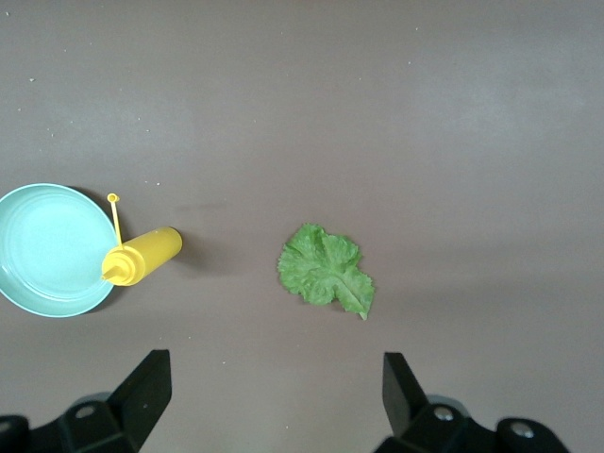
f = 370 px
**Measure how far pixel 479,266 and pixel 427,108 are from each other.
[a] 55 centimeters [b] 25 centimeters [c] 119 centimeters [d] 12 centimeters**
[b]

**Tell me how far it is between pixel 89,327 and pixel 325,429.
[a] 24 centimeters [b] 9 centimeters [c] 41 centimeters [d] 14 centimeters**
[c]

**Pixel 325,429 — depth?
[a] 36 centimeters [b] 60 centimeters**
[b]

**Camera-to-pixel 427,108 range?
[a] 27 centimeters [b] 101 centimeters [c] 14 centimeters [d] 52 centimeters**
[d]

